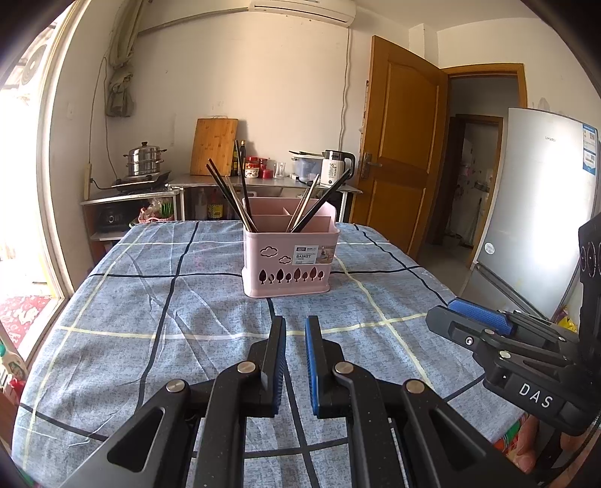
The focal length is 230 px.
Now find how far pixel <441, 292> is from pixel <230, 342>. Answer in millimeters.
approximately 415 millimeters
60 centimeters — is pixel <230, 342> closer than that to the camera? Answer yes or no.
yes
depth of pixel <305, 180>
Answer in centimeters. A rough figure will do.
approximately 151 centimeters
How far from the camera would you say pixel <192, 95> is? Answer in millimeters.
approximately 1231 millimeters
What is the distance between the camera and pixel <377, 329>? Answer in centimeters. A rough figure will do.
approximately 32 centimeters
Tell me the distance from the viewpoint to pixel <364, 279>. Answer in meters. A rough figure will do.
approximately 0.45 meters
